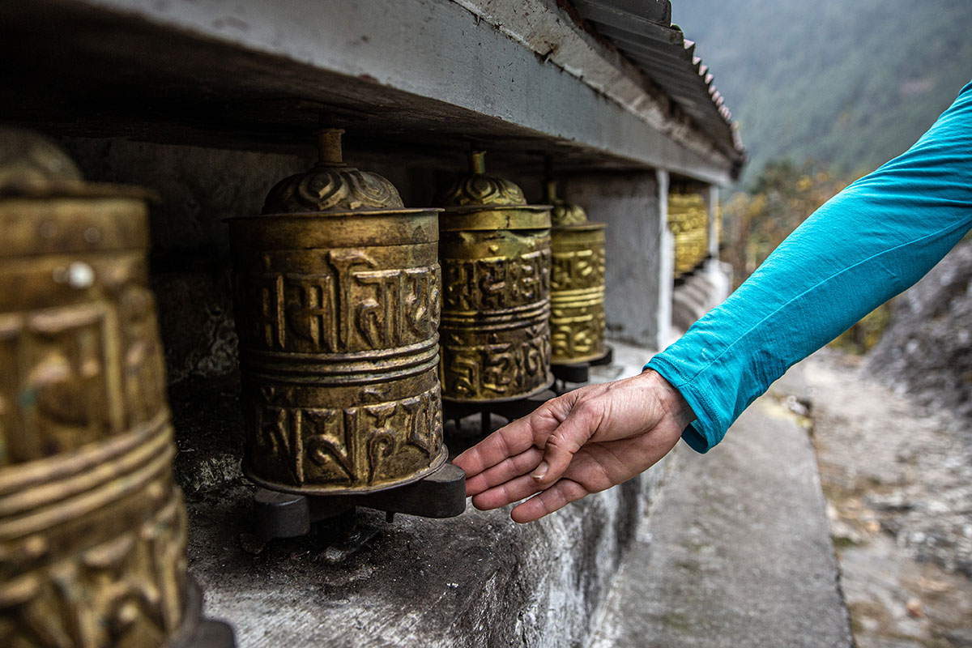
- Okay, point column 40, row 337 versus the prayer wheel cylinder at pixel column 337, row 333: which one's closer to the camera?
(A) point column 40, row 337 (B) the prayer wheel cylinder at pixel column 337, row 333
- (A)
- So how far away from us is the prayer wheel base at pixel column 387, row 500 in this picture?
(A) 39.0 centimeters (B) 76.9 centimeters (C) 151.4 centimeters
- (B)
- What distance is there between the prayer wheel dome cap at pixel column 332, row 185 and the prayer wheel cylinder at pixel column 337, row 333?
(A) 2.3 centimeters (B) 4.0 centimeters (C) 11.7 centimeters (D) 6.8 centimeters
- (C)
